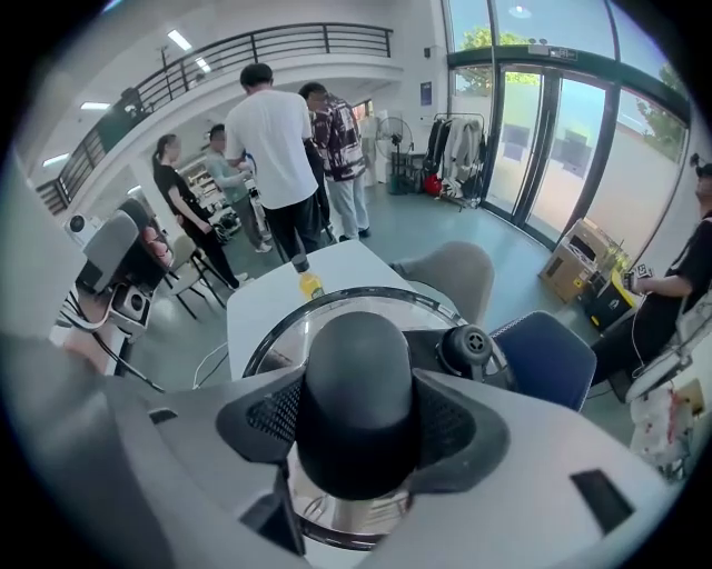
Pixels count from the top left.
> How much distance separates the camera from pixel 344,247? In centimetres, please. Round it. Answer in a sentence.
Pixel 344,247 has a depth from the camera of 77 cm.
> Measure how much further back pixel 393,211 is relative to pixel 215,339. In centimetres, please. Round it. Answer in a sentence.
Along the depth axis, pixel 393,211 lies beyond pixel 215,339 by 143 cm.
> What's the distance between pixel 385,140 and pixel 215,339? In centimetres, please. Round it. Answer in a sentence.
A string stretched from pixel 385,140 to pixel 215,339 would measure 489 cm.
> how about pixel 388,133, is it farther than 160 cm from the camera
Yes
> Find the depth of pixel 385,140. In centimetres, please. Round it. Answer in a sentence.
The camera sees pixel 385,140 at a depth of 323 cm.
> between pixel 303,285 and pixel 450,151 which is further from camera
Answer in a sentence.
Depth comparison of pixel 303,285 and pixel 450,151: the farther is pixel 450,151.
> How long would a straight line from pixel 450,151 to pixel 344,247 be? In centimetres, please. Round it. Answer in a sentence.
The segment joining pixel 450,151 and pixel 344,247 has a length of 296 cm.
